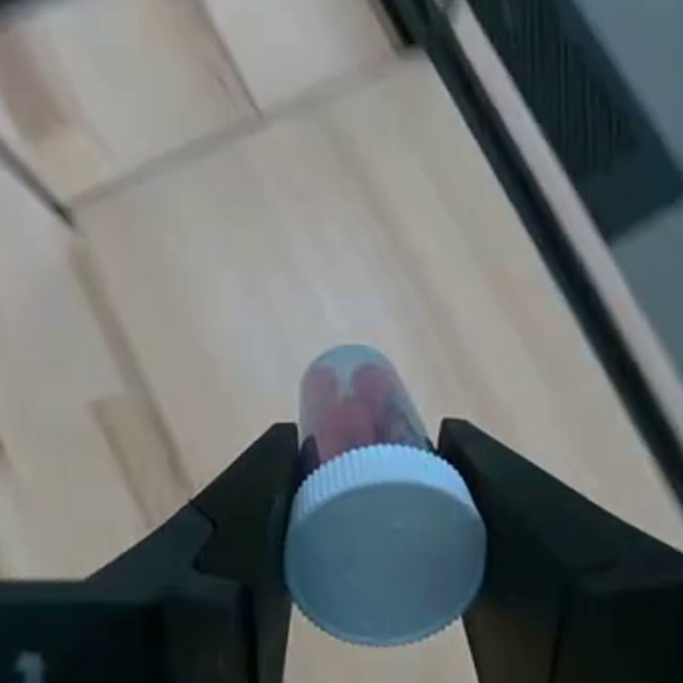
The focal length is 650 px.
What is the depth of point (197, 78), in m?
0.372
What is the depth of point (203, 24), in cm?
37.7
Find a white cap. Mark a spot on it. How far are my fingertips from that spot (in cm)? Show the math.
Where the fingertips would meet: at (363, 450), depth ~ 10.9 cm
White cap: at (388, 537), depth ~ 8.1 cm
Forward = object depth - fingertip depth = 8.1 - 10.9 = -2.8 cm
Right of the fingertips ~ 0.0 cm
Down from the fingertips ~ 0.6 cm
Straight-line distance = sqrt(forward**2 + right**2 + down**2) = sqrt((-2.8)**2 + 0.0**2 + 0.6**2) = 2.9 cm
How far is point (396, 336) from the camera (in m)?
0.304
